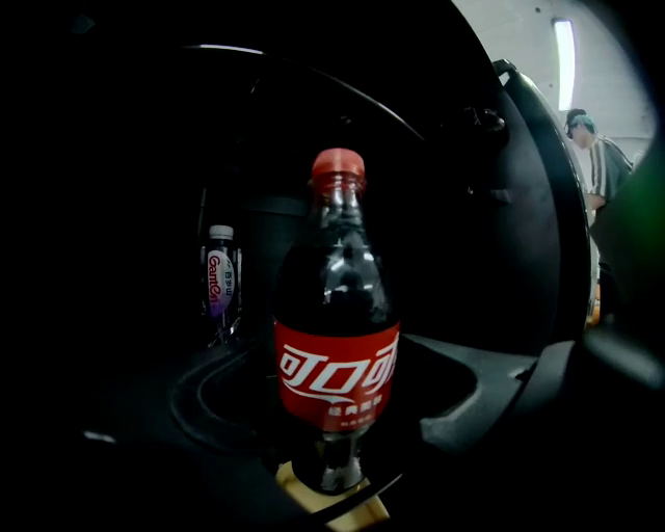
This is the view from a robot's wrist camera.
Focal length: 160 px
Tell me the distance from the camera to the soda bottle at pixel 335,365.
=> ~5.2 cm.
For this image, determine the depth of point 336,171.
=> ~6.9 cm.
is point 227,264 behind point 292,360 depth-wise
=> Yes.
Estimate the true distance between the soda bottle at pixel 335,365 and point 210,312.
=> ~19.6 cm.
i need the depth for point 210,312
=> ~16.6 cm.
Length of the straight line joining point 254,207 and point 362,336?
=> ~26.2 cm.
